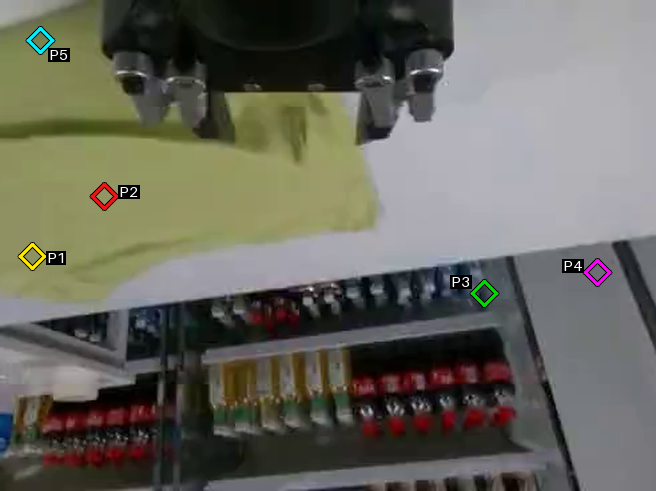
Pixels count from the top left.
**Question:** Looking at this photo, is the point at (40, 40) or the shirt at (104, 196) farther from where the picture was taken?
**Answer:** The shirt at (104, 196)

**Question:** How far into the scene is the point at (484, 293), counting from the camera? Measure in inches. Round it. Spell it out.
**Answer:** Sixty-two inches

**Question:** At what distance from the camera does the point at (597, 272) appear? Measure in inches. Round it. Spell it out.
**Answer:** Seventy-three inches

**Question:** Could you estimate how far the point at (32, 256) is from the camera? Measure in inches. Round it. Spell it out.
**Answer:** Eighteen inches

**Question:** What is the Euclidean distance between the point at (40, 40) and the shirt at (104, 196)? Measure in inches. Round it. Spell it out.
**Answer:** Six inches

